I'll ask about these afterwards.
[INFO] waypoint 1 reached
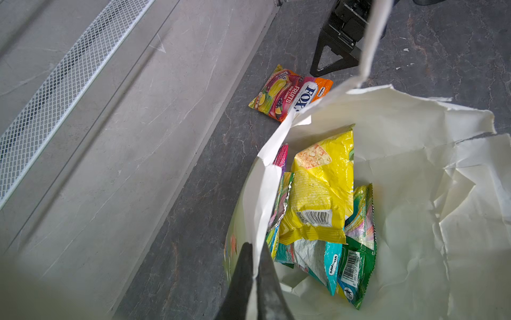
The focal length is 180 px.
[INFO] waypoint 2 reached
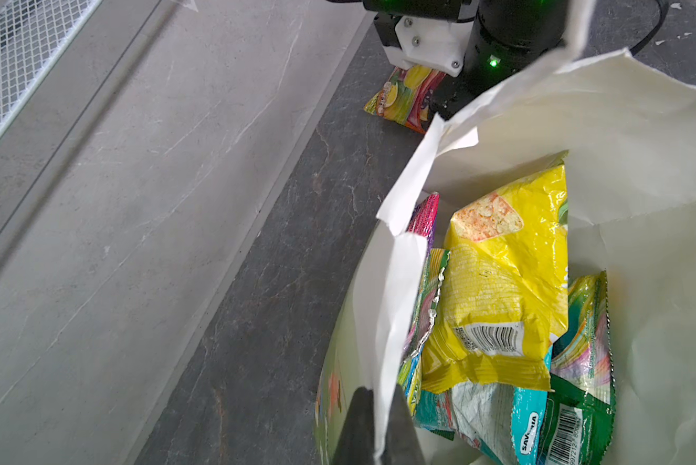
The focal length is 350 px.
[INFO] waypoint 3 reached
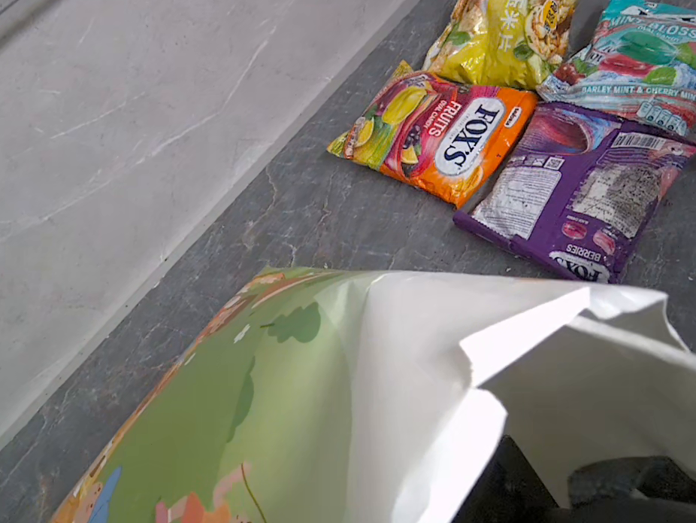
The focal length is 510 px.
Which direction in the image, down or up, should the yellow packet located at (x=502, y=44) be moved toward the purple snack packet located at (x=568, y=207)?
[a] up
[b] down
b

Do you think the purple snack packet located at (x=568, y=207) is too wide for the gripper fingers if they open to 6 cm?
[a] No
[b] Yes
b

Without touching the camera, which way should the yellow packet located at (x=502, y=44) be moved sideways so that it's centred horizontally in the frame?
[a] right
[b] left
b

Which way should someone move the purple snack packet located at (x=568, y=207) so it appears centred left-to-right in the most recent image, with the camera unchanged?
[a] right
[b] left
b

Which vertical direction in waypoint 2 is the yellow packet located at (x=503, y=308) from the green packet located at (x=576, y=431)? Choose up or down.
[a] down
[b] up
b

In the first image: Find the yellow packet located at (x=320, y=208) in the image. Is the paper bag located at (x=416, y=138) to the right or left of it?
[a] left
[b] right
b

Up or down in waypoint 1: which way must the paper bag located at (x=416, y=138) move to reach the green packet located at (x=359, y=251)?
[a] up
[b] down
b

